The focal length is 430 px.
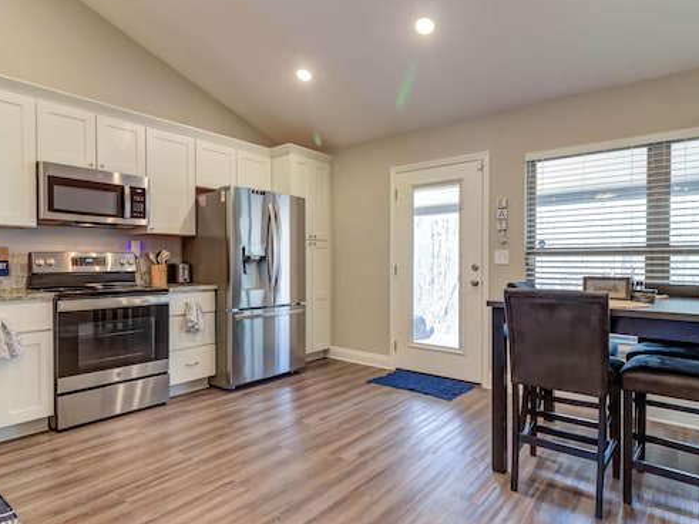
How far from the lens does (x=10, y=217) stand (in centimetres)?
288

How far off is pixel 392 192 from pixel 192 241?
2.00 metres

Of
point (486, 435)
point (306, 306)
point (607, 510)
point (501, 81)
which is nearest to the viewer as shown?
point (607, 510)

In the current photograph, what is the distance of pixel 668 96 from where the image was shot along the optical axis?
302 cm

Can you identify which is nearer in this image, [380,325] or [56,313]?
[56,313]

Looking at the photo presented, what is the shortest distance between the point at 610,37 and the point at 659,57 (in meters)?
0.39

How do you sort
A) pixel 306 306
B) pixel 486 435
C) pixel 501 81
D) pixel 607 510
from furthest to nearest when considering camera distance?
pixel 306 306, pixel 501 81, pixel 486 435, pixel 607 510

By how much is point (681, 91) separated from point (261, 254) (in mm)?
3373

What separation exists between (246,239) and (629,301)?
284cm

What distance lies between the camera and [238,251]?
3.74m

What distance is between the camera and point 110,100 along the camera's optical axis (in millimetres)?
3697

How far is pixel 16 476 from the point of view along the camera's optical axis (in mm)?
2239

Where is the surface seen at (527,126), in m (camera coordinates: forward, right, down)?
(3.62, 1.48, -1.12)

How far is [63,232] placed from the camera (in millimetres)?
3374

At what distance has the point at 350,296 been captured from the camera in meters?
4.78

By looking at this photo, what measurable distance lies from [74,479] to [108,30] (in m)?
3.49

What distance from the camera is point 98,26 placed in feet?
12.1

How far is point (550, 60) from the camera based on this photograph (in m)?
3.11

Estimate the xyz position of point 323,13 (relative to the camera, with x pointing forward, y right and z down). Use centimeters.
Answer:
(312, -18, -176)

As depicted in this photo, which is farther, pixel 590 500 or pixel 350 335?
pixel 350 335

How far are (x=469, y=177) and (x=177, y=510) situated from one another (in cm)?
330

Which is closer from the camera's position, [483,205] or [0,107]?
[0,107]

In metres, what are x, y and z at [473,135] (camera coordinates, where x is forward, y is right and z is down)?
(3.92, 1.11, -1.13)
